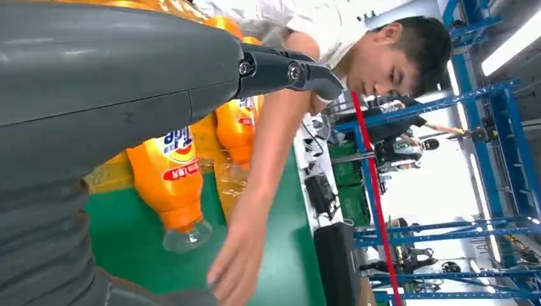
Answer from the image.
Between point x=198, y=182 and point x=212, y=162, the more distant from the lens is point x=212, y=162.
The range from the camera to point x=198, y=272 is forty centimetres.
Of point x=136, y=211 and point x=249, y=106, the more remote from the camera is point x=249, y=106.
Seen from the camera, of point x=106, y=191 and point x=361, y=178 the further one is point x=361, y=178.
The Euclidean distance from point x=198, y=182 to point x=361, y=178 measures one hundred ninety-three centimetres.
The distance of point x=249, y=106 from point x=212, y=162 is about twelve centimetres.
